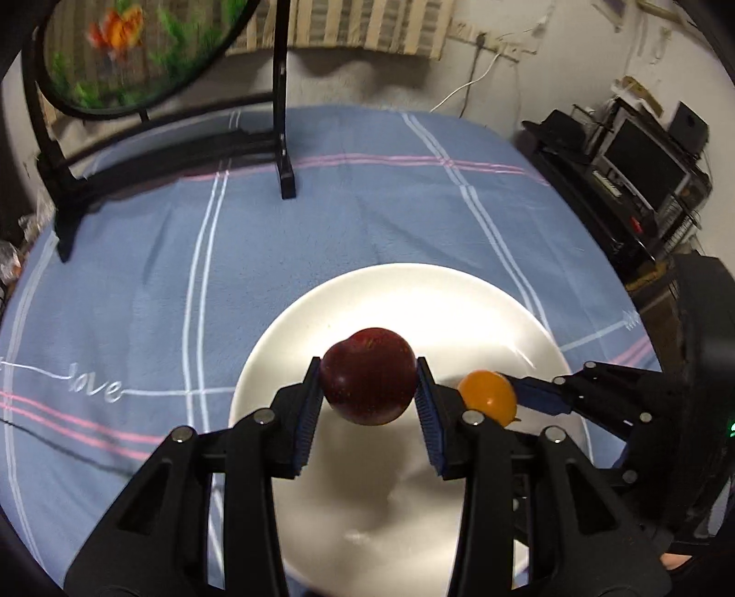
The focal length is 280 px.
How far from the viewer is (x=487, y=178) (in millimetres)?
354

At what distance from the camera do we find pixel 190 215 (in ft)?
0.865

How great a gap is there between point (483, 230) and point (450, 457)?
277 millimetres

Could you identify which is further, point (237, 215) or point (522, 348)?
point (237, 215)

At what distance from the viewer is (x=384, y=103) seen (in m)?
0.841

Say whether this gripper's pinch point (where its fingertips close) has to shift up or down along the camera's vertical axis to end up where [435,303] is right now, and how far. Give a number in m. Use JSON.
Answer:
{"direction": "up", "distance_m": 0.025}

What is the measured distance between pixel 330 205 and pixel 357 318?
0.482 feet

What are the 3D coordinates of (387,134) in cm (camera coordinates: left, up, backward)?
(-3.2, 24.1, -38.7)

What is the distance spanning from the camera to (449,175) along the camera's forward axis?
0.343m

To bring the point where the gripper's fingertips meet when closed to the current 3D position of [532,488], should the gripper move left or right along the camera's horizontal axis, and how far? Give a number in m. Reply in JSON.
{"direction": "right", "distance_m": 0.048}

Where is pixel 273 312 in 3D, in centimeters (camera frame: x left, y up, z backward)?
(7.5, -1.7, -21.7)

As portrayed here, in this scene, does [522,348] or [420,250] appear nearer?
[522,348]

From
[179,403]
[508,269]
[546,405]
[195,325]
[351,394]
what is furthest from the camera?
[508,269]

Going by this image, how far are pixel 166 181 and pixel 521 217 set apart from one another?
1.567 feet

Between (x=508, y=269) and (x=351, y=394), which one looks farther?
(x=508, y=269)

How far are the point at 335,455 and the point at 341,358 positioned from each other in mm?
102

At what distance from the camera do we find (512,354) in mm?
208

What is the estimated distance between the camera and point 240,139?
28.3cm

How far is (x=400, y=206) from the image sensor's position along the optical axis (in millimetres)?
299

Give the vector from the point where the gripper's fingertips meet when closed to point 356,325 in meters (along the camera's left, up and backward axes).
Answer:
(0.008, 0.010, -0.074)

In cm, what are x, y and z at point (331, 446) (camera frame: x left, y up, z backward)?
(2.3, -10.1, -16.3)

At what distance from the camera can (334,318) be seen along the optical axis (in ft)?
0.645

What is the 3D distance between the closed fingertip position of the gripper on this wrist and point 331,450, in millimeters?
78

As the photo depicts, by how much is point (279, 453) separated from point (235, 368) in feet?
0.462

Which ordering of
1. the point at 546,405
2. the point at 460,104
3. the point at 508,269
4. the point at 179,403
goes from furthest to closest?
1. the point at 460,104
2. the point at 508,269
3. the point at 179,403
4. the point at 546,405

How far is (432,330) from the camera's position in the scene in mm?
215

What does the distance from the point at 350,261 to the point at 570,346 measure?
0.236m
